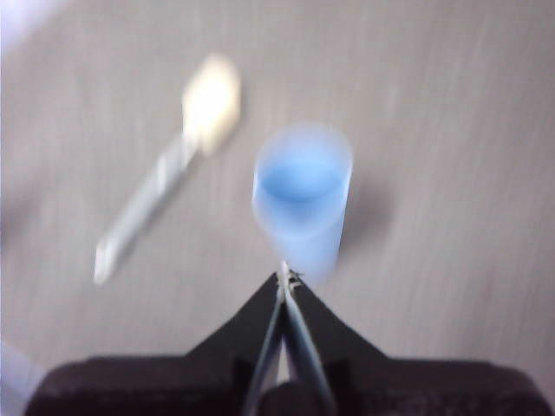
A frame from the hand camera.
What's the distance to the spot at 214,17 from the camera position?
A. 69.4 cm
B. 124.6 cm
A
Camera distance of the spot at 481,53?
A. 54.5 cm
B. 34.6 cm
A
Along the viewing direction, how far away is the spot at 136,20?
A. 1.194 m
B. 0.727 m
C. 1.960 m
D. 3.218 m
B
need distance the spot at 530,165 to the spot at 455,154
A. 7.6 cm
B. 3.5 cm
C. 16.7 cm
A
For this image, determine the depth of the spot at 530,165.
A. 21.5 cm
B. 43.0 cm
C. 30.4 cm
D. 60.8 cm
B
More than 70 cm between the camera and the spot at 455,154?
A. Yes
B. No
B
